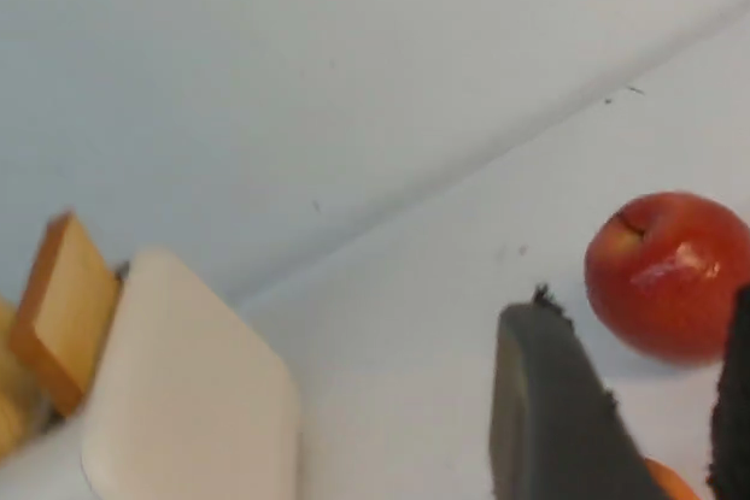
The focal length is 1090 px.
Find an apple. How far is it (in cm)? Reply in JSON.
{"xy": [674, 266], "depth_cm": 47.8}
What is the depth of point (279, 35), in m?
0.73
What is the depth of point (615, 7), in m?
0.71
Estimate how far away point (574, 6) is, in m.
0.71
